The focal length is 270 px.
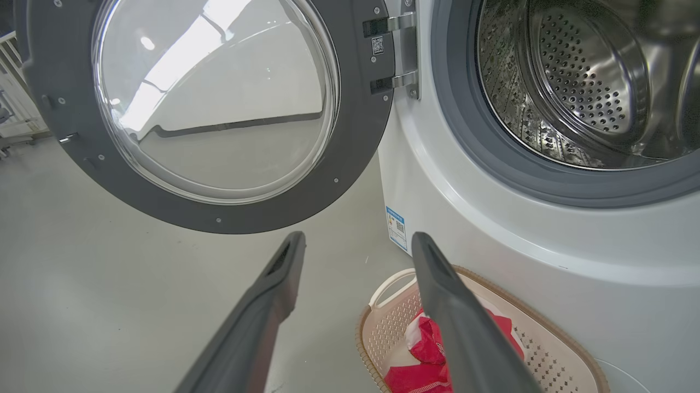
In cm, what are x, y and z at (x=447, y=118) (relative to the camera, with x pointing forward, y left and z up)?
(39.2, -14.6, 11.2)

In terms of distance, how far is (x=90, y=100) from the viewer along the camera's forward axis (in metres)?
0.305

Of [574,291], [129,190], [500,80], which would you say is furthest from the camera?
[500,80]

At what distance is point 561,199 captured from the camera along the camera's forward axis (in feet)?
0.981

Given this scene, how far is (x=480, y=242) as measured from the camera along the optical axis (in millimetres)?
415

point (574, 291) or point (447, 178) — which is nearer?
point (574, 291)

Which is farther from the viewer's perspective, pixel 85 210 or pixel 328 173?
pixel 85 210

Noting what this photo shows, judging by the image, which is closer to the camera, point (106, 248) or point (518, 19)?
point (518, 19)

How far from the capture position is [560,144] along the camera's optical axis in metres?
0.524

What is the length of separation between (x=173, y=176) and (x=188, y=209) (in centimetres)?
5.8

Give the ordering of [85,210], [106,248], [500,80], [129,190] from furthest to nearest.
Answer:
[85,210] → [106,248] → [500,80] → [129,190]

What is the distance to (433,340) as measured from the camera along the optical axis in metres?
0.379

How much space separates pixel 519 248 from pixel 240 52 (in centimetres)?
44.5

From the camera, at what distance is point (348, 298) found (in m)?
0.599

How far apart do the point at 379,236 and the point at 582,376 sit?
0.483 meters

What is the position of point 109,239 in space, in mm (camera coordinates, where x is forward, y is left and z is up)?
(900, 823, -155)

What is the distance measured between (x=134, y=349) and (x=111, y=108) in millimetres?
571

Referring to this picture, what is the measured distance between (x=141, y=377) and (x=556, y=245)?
0.803m

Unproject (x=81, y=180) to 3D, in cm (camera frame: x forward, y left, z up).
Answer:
(124.7, 128.9, 6.9)

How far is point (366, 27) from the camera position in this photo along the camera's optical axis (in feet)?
1.147

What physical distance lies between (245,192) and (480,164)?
0.354 metres

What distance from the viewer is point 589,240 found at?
11.51 inches

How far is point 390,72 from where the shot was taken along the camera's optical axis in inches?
15.43
